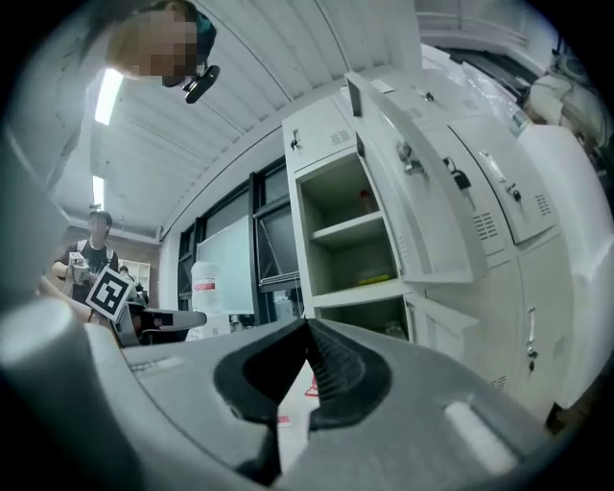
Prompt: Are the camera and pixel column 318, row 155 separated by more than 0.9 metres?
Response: no

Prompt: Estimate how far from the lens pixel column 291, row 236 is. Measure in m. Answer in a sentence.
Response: Relative to the camera, pixel column 291, row 236 sits at a depth of 1.53 metres.

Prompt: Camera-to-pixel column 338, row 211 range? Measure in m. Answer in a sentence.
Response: Pixel column 338, row 211 appears at a camera distance of 0.81 metres.

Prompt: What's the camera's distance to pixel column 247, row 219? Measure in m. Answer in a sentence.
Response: In camera coordinates, pixel column 247, row 219 has a depth of 1.82 metres.

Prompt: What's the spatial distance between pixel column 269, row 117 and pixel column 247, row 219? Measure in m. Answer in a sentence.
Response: The distance from pixel column 269, row 117 to pixel column 247, row 219 is 1.33 metres.

